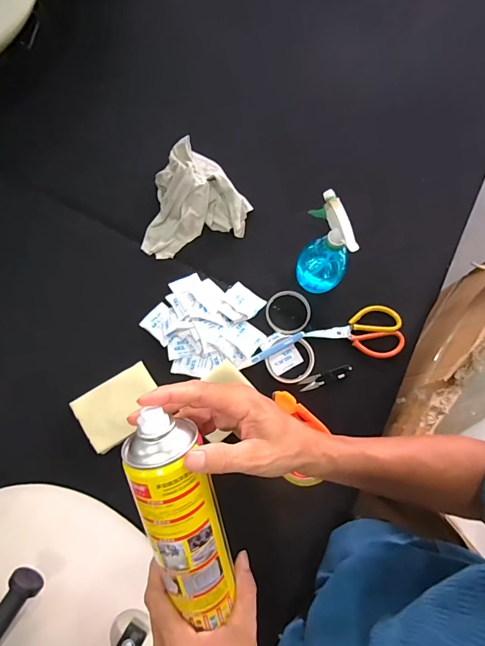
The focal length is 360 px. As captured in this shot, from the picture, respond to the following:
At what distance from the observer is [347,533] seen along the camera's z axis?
55.6cm

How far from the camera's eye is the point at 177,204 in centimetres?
72.4

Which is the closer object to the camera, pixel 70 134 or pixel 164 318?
pixel 164 318

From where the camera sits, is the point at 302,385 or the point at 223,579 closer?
the point at 223,579

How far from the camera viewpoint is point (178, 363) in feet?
2.159

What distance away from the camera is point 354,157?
0.699 metres

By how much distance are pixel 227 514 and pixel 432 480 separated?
44.2 centimetres

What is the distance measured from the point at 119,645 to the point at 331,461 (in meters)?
0.398

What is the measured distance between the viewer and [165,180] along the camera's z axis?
737 mm

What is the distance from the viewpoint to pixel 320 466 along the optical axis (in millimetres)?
329

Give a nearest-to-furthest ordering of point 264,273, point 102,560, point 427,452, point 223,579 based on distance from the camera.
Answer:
1. point 223,579
2. point 427,452
3. point 102,560
4. point 264,273

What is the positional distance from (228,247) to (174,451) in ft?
1.679

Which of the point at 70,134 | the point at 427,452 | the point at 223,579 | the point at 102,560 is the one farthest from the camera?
the point at 70,134

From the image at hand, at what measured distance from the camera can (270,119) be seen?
0.727 metres

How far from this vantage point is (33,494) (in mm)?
572

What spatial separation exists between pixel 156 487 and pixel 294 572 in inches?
17.96

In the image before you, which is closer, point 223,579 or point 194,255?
point 223,579

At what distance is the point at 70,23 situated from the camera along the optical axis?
34.84 inches

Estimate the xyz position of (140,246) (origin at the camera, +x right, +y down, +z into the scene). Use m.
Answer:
(-0.207, -0.155, 0.722)

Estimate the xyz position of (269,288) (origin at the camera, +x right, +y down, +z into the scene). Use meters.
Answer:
(0.053, -0.069, 0.706)

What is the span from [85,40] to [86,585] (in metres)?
1.179

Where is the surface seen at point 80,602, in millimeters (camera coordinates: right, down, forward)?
(-215, 373, 476)

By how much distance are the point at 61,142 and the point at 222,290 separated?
663mm
